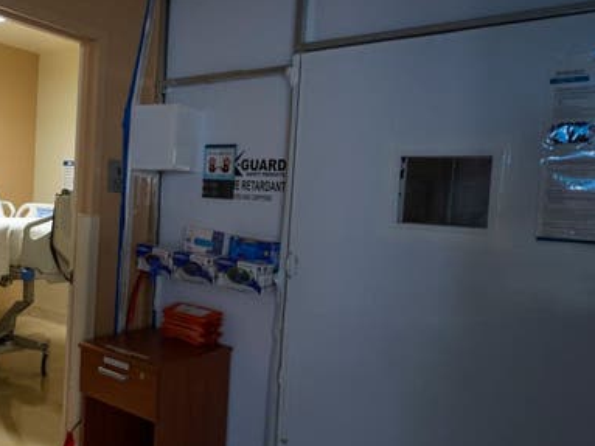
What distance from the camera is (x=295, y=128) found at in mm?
2504

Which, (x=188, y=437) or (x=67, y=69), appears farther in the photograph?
(x=67, y=69)

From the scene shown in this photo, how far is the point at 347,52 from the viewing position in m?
2.41

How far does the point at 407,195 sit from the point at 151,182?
1.30m

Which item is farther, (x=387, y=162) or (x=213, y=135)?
(x=213, y=135)

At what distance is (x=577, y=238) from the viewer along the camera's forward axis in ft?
6.58

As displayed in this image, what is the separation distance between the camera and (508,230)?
211cm

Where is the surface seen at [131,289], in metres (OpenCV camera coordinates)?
(-0.85, 0.34, 2.84)

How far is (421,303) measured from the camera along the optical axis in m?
2.24

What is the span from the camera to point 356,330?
7.76 feet

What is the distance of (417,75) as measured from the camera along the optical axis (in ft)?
7.46

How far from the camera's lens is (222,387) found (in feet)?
8.58

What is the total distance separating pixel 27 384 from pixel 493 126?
3.43 metres

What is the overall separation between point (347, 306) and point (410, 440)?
55cm

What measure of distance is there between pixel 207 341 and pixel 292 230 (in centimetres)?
65

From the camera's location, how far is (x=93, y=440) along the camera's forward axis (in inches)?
99.6

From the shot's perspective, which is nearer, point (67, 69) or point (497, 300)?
point (497, 300)

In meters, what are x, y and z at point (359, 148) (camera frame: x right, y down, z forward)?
(0.23, -0.29, 2.38)

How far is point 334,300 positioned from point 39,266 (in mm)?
2162

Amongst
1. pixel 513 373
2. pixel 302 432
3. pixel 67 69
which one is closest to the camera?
pixel 513 373

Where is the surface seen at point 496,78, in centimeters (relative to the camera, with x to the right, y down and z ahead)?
(65, -48, 214)

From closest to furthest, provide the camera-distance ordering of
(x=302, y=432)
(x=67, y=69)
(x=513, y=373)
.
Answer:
1. (x=513, y=373)
2. (x=302, y=432)
3. (x=67, y=69)

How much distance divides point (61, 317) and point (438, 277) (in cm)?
454
